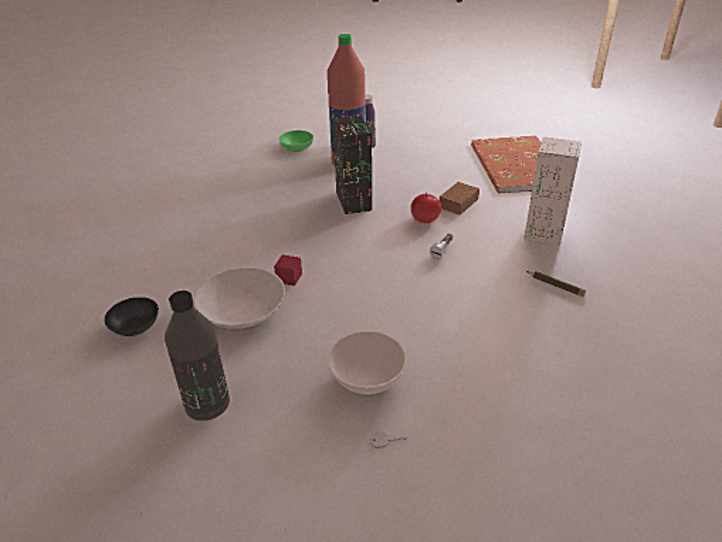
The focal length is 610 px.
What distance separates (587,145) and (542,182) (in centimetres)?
50.6

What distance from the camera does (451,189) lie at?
1359 mm

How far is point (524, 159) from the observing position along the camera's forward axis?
1.49 m

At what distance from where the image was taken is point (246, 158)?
1565 mm

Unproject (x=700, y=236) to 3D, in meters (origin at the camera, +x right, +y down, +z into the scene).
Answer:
(0.683, -0.071, 1.247)

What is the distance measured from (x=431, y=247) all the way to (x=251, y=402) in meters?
0.47

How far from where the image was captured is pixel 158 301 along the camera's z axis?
1116 mm

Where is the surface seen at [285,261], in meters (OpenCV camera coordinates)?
(-0.141, -0.018, 1.140)

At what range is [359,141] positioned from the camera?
1.24 meters

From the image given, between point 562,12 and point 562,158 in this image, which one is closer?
point 562,158

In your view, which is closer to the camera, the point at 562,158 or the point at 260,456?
the point at 260,456

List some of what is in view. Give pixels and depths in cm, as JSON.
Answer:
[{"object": "bottle", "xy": [196, 359], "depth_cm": 82.3}, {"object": "bowl", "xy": [132, 315], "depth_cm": 107.7}]

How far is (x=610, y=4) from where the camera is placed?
1.74 meters

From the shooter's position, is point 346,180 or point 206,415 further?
point 346,180

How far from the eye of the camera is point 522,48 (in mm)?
2198

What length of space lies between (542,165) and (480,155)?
38.9 cm

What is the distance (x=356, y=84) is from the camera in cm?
138.1

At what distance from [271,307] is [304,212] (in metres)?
0.34
